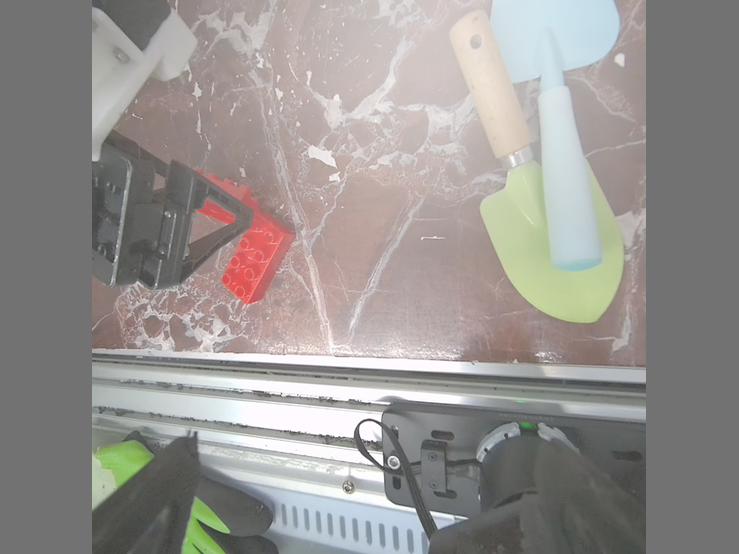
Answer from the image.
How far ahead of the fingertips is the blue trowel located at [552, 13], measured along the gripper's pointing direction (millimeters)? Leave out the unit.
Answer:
187
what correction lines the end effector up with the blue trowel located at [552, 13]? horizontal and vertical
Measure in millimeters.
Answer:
right: 119, up: 117
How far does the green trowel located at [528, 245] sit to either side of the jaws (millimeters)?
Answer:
right: 109
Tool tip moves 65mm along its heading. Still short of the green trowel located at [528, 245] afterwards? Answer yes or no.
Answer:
Yes.
